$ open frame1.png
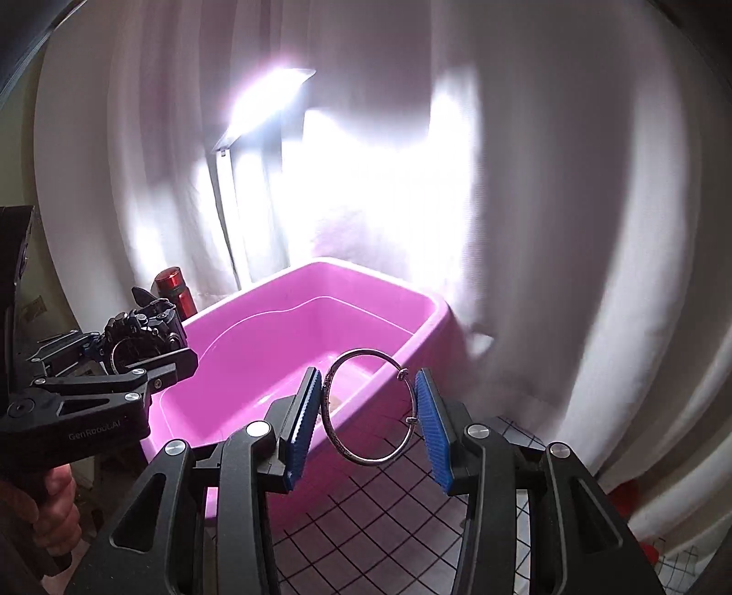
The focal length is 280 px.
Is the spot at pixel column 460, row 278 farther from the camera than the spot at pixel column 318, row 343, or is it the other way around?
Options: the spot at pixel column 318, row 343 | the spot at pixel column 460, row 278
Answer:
the spot at pixel column 318, row 343
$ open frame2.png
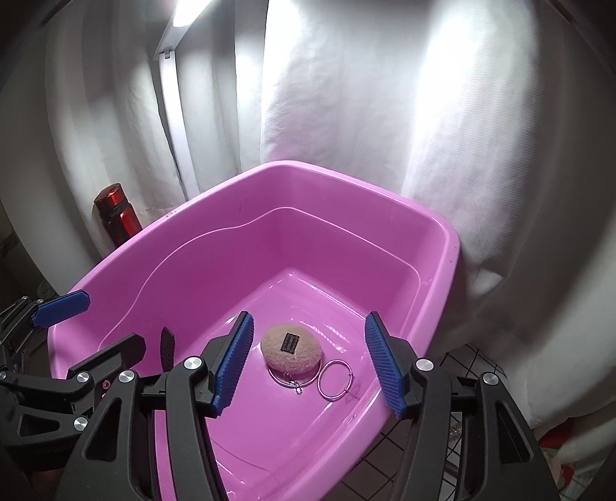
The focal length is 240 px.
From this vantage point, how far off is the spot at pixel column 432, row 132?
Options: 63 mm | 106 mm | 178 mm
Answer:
178 mm
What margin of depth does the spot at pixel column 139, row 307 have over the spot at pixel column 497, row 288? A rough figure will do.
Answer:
30 mm.
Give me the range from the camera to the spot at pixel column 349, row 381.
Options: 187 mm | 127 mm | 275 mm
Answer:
275 mm
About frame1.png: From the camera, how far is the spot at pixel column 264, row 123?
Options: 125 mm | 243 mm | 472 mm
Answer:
472 mm
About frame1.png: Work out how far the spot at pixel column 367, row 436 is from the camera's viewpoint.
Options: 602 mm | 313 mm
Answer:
313 mm
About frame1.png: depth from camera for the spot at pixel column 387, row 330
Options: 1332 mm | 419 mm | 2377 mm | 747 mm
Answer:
419 mm
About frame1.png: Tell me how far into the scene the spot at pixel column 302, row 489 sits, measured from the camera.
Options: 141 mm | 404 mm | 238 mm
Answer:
238 mm
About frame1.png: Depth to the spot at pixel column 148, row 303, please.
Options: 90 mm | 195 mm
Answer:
195 mm
